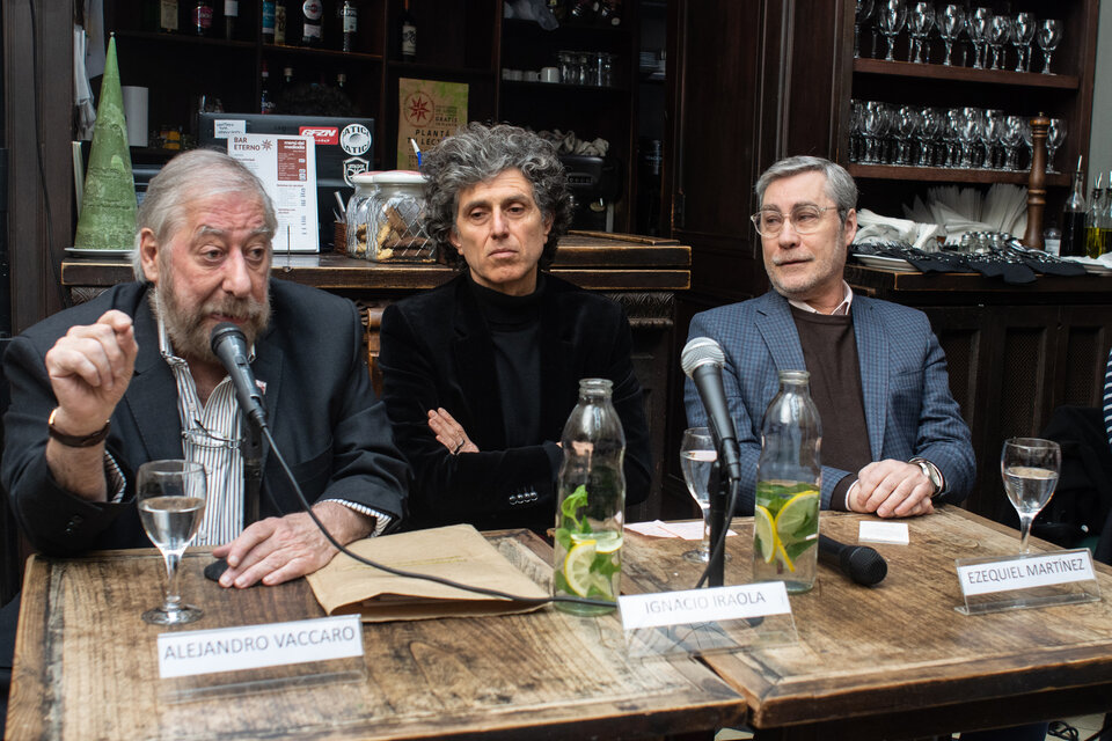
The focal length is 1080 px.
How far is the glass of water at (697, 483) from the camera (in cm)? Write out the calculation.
Edge pixels: (698, 427), (698, 562)
Real size ~ 19.8 cm
Apparent size = 562 - 427 = 135 px
Depth = focal length * real size / apparent size = 1080 * 19.8 / 135 = 158.4 cm
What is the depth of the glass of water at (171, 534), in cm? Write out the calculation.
Edge pixels: (171, 459), (171, 624)
Real size ~ 19.1 cm
Apparent size = 624 - 459 = 165 px
Depth = focal length * real size / apparent size = 1080 * 19.1 / 165 = 125.0 cm
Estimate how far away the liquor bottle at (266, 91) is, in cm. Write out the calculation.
Edge pixels: (264, 62), (267, 113)
Real size ~ 25.4 cm
Apparent size = sqrt((267 - 264)**2 + (113 - 62)**2) = 51 px
Depth = focal length * real size / apparent size = 1080 * 25.4 / 51 = 537.9 cm
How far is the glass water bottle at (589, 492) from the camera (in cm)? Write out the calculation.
Edge pixels: (598, 378), (585, 598)
Real size ~ 26.3 cm
Apparent size = sqrt((598 - 585)**2 + (598 - 378)**2) = 220 px
Depth = focal length * real size / apparent size = 1080 * 26.3 / 220 = 129.1 cm
